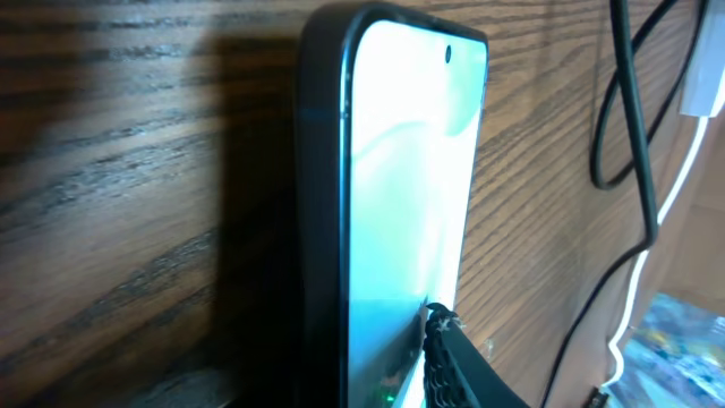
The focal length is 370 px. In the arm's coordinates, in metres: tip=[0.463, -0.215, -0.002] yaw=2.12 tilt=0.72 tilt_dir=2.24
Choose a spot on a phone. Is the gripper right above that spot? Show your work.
Phone: pixel (393, 62)
Where the gripper would land: (359, 335)
Error right in the image: about -0.003 m
Error up in the image: about 0.066 m
Image right, in the arm's axes = (cos(yaw), sin(yaw)) = (cos(2.12), sin(2.12)) = (-0.522, 0.853)
Image up, in the arm's axes = (-sin(yaw), cos(yaw)) = (-0.853, -0.522)
Move = error right * image right + error up * image up = -0.003 * (-0.522, 0.853) + 0.066 * (-0.853, -0.522) = (-0.055, -0.037) m
Target = tip + move = (0.463, -0.215) + (-0.055, -0.037) = (0.408, -0.252) m
Length of the move = sqrt((-0.055)^2 + (-0.037)^2) = 0.066 m
Lined up (within 0.02 m)? 0.066 >= 0.02, so no
